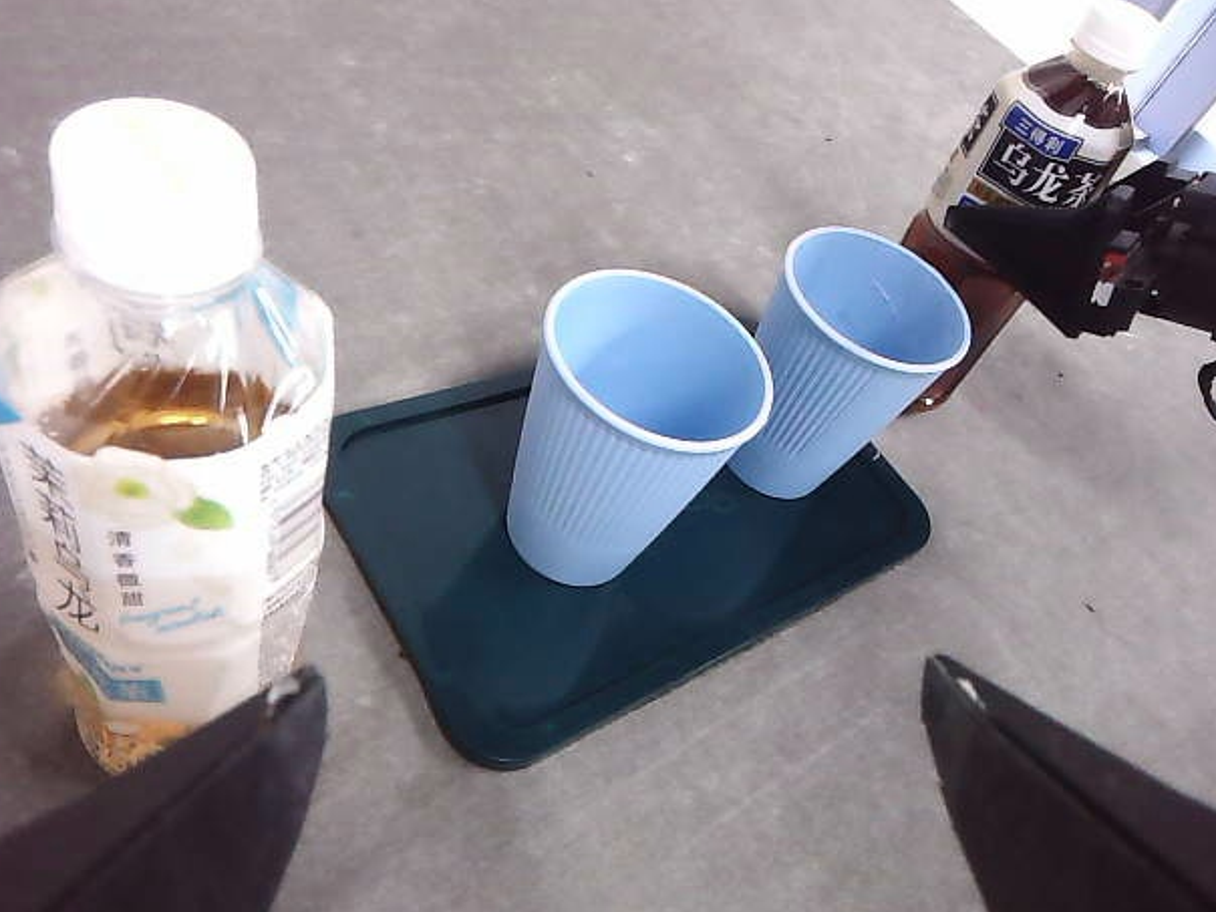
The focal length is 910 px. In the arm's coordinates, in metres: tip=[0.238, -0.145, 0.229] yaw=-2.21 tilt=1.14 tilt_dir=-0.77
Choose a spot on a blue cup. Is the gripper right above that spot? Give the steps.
Blue cup: at (649, 385)
Going straight down, the gripper lands: below the picture
Gap right in the picture ≈ 0.044 m
Gap up in the picture ≈ 0.211 m
Picture right, in the arm's axes = (cos(yaw), sin(yaw)) = (cos(-2.21), sin(-2.21)) = (-0.597, -0.803)
Picture up, in the arm's axes = (-sin(yaw), cos(yaw)) = (0.803, -0.597)
Move = gap right * picture right + gap up * picture up = 0.044 * (-0.597, -0.803) + 0.211 * (0.803, -0.597) = (0.143, -0.161) m
New position = tip + move = (0.238, -0.145) + (0.143, -0.161) = (0.381, -0.306) m
Length of the move = sqrt(0.143^2 + (-0.161)^2) = 0.215 m
Lined up (within 0.02 m)? 0.215 >= 0.02, so no
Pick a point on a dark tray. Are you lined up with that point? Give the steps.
Dark tray: at (524, 659)
Going straight down, the gripper lands: below the picture
Gap right in the picture ≈ 0.013 m
Gap up in the picture ≈ 0.123 m
Picture right, in the arm's axes = (cos(yaw), sin(yaw)) = (cos(-2.21), sin(-2.21)) = (-0.597, -0.803)
Picture up, in the arm's axes = (-sin(yaw), cos(yaw)) = (0.803, -0.597)
Move = gap right * picture right + gap up * picture up = 0.013 * (-0.597, -0.803) + 0.123 * (0.803, -0.597) = (0.091, -0.084) m
New position = tip + move = (0.238, -0.145) + (0.091, -0.084) = (0.329, -0.229) m
Length of the move = sqrt(0.091^2 + (-0.084)^2) = 0.124 m
Lined up (within 0.02 m)? 0.124 >= 0.02, so no
